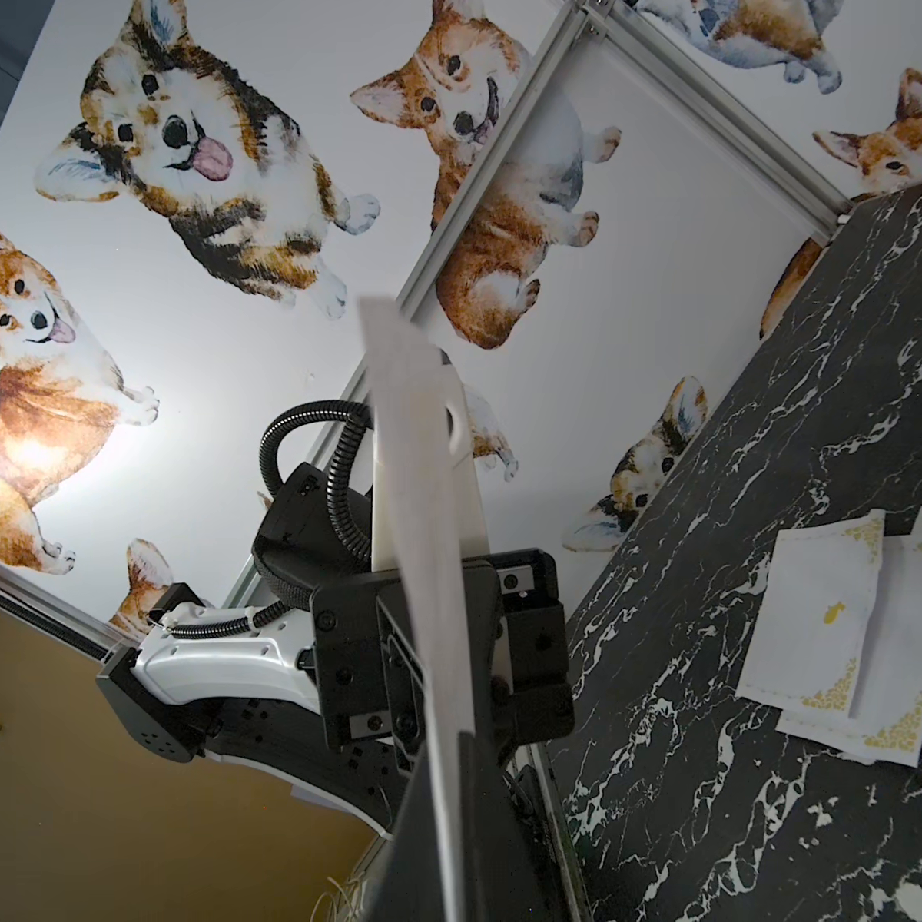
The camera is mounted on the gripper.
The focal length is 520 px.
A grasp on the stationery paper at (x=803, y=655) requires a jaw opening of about 0.080 metres.
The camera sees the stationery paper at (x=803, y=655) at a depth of 0.373 metres.
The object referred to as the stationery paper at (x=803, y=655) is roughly 0.141 metres long.
